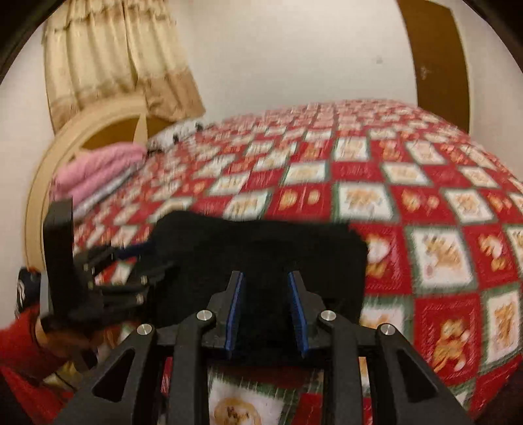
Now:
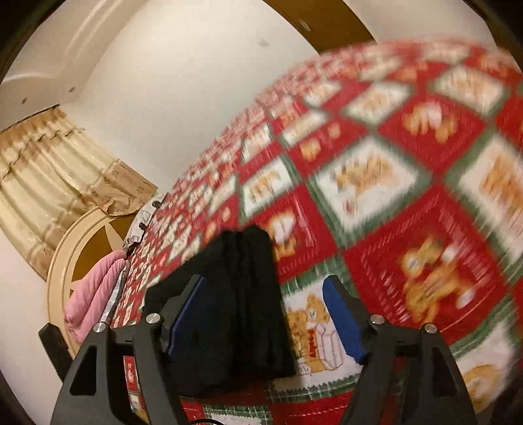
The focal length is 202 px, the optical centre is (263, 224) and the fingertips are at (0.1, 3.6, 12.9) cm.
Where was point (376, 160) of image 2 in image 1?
[455, 250]
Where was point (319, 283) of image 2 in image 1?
[392, 311]
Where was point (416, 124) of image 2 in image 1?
[486, 245]
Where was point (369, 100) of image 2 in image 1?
[463, 197]
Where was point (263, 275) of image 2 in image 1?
[351, 278]
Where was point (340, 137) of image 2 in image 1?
[436, 210]
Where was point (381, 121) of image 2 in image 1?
[466, 223]
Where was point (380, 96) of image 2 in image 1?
[472, 201]
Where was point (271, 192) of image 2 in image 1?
[369, 211]
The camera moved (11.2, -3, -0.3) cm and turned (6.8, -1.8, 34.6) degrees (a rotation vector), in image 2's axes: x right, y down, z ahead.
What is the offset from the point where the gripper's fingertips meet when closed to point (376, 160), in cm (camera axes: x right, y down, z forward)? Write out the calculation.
In image 1: (455, 250)
Lens distortion: too large to triangulate
Depth: about 15.3 cm
Right of the camera: about 10.1 cm
Down from the camera: about -5.7 cm
Offset = (right, down, depth) - fingertips = (10.1, -5.7, 15.3) - (0.1, 3.6, 12.9) = (10.0, -9.3, 2.4) cm
Between the fingers? no
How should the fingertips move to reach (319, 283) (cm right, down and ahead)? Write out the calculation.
In image 1: (392, 311)
Lens distortion: too large to triangulate
Depth: about 13.9 cm
Right of the camera: about 4.1 cm
Down from the camera: about 4.3 cm
Offset = (right, down, depth) - fingertips = (4.1, 4.3, 13.9) - (0.1, 3.6, 12.9) = (4.0, 0.7, 1.0) cm
Between the fingers? maybe
